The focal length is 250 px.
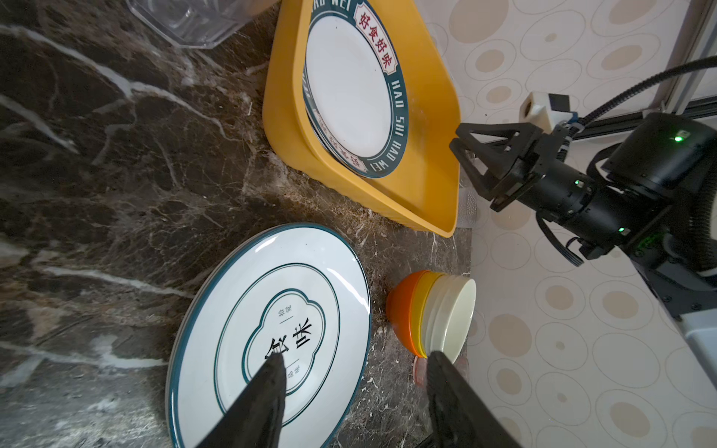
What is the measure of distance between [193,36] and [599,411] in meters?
0.931

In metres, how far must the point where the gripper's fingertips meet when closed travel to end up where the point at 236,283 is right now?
0.129

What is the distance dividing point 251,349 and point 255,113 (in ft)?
0.610

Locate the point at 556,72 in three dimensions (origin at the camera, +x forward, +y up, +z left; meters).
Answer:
(0.572, 0.323, -0.462)

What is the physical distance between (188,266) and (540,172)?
12.71 inches

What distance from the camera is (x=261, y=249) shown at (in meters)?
0.196

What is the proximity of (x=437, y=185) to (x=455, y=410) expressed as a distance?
416mm

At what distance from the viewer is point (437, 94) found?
43.4 centimetres

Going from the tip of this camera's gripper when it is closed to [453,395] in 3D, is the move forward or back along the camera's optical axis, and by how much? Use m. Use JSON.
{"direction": "back", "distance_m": 0.023}

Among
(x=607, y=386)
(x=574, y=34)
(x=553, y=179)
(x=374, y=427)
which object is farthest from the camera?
(x=607, y=386)

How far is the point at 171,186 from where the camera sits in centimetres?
17.3

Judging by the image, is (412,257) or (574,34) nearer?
(412,257)

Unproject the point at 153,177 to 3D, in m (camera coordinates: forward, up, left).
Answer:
(0.165, 0.029, 0.132)

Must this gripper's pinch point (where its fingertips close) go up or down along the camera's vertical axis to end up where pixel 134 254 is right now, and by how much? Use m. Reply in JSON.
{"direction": "up", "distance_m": 0.033}

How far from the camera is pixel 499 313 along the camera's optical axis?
2.393 feet

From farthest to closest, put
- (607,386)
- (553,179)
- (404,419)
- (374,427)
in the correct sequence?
(607,386) > (404,419) > (374,427) > (553,179)

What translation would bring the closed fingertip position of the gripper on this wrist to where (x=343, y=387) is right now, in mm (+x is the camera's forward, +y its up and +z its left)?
(172, -111, 12)

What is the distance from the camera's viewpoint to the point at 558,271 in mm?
674

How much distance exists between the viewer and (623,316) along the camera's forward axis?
1.912 feet

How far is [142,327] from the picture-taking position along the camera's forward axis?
158 mm

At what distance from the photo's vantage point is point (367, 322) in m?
0.293

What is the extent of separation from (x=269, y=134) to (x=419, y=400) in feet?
1.598

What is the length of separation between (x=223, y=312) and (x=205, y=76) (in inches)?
6.54

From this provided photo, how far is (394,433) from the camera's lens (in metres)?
0.389

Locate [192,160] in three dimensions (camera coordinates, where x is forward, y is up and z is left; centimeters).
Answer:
(18.3, 4.4, 11.8)

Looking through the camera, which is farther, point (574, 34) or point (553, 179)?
point (574, 34)
